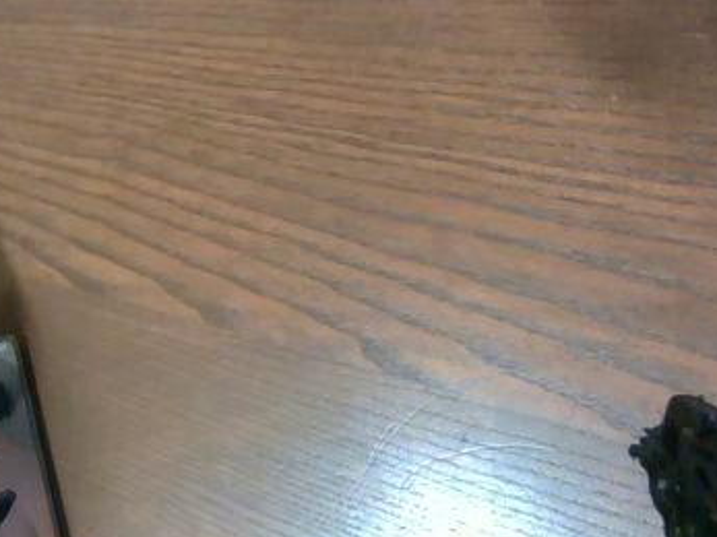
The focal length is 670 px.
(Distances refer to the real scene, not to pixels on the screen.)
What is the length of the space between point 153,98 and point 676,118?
232 mm

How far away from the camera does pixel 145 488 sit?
0.326 meters

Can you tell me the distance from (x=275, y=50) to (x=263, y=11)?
0.021 meters

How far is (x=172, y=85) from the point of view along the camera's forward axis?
32.1 cm

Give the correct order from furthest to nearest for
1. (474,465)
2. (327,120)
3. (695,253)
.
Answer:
(327,120), (474,465), (695,253)

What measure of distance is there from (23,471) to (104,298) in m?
0.106

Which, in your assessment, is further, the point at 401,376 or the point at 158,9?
the point at 158,9

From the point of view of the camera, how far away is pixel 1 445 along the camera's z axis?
0.354 meters

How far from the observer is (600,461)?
0.813ft

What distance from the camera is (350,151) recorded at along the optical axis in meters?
0.285

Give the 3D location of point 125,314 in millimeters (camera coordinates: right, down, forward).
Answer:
(-119, 24, 332)

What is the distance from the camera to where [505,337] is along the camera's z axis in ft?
0.853

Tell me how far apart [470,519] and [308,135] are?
16.9cm

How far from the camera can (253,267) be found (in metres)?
0.303

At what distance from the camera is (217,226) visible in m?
0.310

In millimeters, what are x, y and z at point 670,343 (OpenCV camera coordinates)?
(105, 25, 239)

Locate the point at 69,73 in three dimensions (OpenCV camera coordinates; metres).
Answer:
(-0.159, -0.107, 0.348)

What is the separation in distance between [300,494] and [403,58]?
0.623 feet

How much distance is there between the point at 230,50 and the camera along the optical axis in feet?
1.012

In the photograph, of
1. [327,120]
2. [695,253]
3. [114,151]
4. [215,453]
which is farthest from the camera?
[114,151]

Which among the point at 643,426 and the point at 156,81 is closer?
the point at 643,426

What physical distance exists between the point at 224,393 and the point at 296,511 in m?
0.061

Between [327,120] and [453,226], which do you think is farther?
[327,120]
